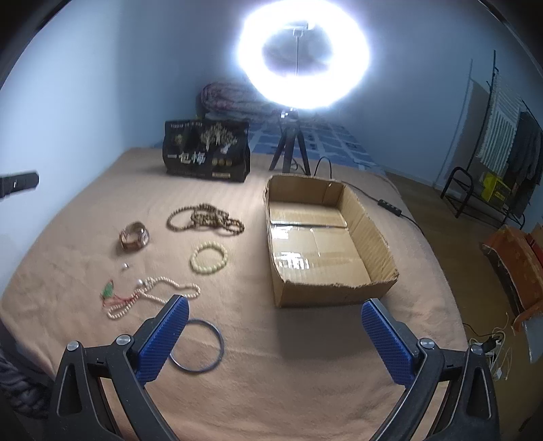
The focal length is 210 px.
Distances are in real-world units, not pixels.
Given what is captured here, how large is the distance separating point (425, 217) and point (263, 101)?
51.51 inches

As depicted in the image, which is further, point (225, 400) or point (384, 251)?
point (384, 251)

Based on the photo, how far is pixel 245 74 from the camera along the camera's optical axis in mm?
367

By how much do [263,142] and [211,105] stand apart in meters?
0.561

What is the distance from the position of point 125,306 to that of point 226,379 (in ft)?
0.567

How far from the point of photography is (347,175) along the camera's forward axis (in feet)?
2.029

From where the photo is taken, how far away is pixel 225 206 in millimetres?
423

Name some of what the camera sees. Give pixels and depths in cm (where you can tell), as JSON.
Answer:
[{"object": "brown watch", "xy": [134, 235], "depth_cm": 32.8}, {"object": "empty cardboard box", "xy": [322, 237], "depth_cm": 37.1}, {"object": "tripod", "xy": [290, 131], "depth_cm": 44.4}, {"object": "black printed bag", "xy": [207, 151], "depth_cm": 47.2}, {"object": "dark bangle", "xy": [200, 346]}, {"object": "cream bead bracelet", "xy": [208, 257]}]

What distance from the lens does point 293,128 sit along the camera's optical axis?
0.442 meters

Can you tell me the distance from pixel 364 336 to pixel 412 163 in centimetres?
199.7

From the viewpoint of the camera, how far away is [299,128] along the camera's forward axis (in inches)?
17.63

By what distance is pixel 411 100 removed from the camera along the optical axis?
3.960 feet

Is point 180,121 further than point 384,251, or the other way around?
point 180,121

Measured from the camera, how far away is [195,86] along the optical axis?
94.9 cm

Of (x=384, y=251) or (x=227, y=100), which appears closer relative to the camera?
(x=384, y=251)

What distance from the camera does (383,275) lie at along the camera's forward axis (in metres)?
0.276

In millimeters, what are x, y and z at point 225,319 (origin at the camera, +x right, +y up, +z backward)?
(-60, -105, -243)

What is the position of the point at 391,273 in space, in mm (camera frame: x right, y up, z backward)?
(163, -52, -253)
